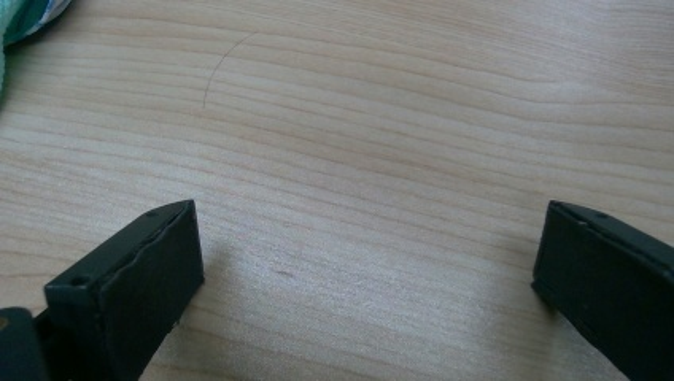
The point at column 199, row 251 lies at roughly eight centimetres from the camera.
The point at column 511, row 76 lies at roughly thirteen centimetres from the camera.
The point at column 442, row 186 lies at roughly eleven centimetres from the camera.
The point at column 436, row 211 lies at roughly ten centimetres from the camera.
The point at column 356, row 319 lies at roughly nine centimetres from the camera.
